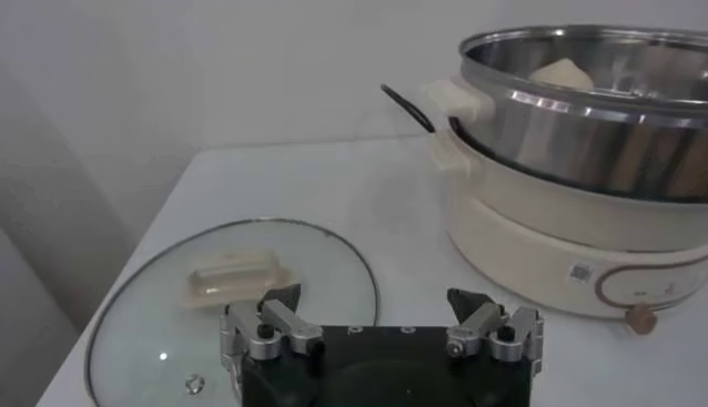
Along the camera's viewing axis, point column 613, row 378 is 0.312 m out.
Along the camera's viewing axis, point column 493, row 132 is 0.327 m out.
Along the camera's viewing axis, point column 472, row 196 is 0.382 m out.
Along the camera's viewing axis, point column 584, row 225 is 0.308 m out.
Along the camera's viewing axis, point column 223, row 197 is 0.545 m out.
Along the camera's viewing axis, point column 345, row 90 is 0.639 m out.
